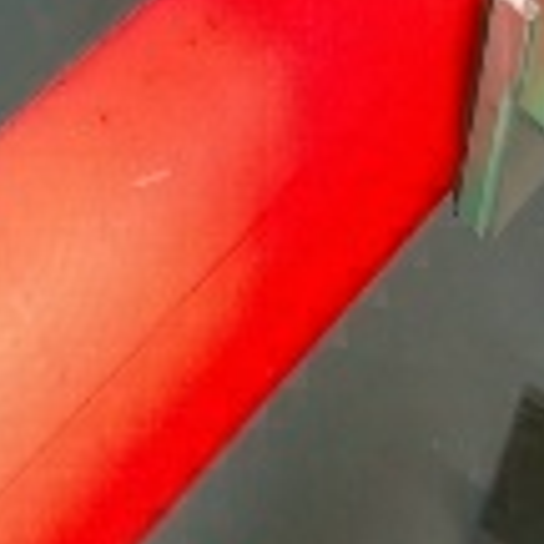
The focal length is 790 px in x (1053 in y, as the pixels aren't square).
### Quick one: the spot at pixel [178, 264] or the spot at pixel [309, 405], which is farther out from the camera?
spot at pixel [309, 405]

### Quick one: the spot at pixel [289, 334] or the spot at pixel [440, 345], which is farther out from the camera?
spot at pixel [440, 345]

### Quick one: the spot at pixel [128, 7] or the spot at pixel [465, 435], which is farther out from the camera?
spot at pixel [128, 7]

### Range to the spot at pixel [319, 239] (inches)? Number only.
4.8

